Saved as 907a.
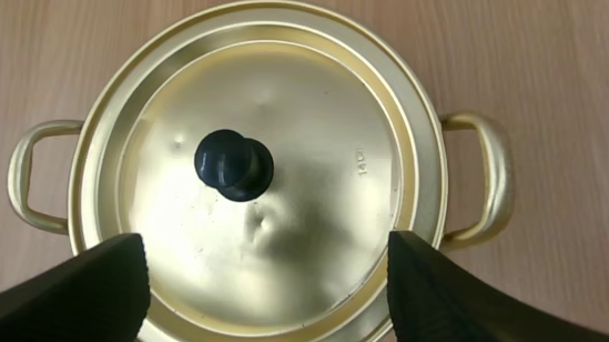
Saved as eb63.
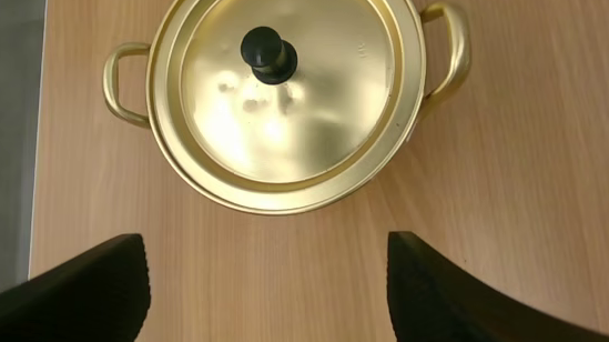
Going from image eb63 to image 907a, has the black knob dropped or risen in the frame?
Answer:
Dropped
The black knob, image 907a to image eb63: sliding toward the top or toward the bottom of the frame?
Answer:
Toward the top
